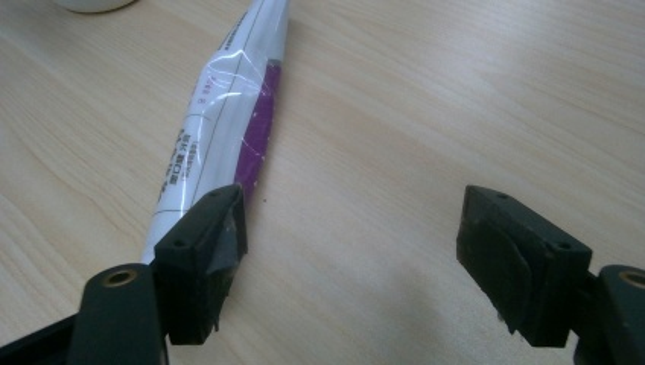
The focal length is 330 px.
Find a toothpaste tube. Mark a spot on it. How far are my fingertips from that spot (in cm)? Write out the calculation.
Where the fingertips would meet: pixel (348, 201), depth ≈ 11.2 cm
Toothpaste tube: pixel (222, 140), depth ≈ 13.9 cm
Ahead = object depth − fingertip depth = 13.9 − 11.2 = 2.7 cm
Right of the fingertips ≈ -5.0 cm
Down from the fingertips ≈ -2.4 cm
Total distance = √(ahead² + right² + down²) = √(2.7² + (-5.0)² + (-2.4)²) = 6.2 cm
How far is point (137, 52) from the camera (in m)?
0.202
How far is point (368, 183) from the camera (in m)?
0.155
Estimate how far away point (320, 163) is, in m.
0.160
